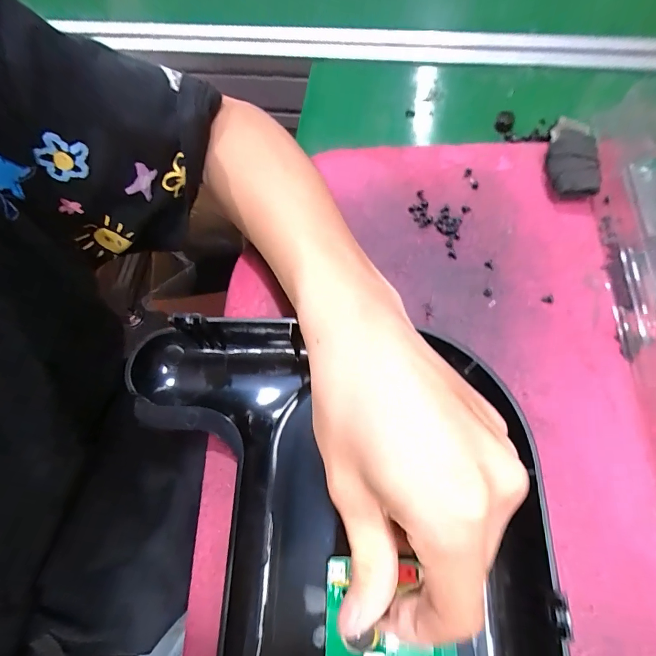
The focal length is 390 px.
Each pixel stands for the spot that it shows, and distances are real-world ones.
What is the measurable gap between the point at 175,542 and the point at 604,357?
1.235ft

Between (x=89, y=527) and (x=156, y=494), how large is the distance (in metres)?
0.057

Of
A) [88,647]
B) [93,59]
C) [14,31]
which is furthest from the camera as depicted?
[88,647]

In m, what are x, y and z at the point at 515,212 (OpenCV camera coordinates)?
(0.130, -0.080, 0.268)

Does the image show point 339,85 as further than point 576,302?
Yes

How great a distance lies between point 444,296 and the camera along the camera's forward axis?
252 mm

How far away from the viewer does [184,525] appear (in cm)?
36.0

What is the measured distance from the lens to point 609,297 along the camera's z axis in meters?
0.245

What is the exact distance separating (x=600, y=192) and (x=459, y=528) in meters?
0.265

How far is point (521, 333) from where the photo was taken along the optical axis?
0.239 m

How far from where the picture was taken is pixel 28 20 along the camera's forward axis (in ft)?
0.625

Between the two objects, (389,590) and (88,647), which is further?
(88,647)

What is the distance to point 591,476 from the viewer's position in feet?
0.686

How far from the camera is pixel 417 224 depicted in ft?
0.895

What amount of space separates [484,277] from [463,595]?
18.8 cm

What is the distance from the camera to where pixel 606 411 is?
0.221 meters

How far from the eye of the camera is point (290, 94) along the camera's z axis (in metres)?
0.391

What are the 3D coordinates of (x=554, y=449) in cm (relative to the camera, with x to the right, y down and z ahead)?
(12.6, 6.8, 21.4)

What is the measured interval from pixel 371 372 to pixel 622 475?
16.5 centimetres

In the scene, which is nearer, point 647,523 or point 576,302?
point 647,523

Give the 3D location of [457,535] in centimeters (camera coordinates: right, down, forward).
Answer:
(3.8, 6.0, 11.2)

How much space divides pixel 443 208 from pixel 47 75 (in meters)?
0.241

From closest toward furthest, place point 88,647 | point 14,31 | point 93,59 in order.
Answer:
1. point 14,31
2. point 93,59
3. point 88,647
